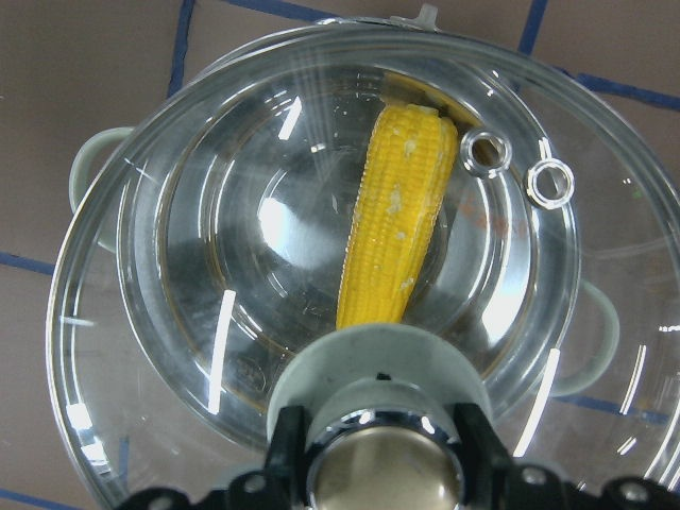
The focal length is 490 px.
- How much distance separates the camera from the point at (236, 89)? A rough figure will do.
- 7 inches
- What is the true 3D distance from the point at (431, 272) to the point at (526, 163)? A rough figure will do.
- 4 inches
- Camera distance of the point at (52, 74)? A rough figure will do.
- 15 inches
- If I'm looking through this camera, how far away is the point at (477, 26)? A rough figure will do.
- 14 inches
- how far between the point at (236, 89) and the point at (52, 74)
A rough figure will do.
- 11 inches
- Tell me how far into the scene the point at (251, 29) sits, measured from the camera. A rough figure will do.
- 14 inches
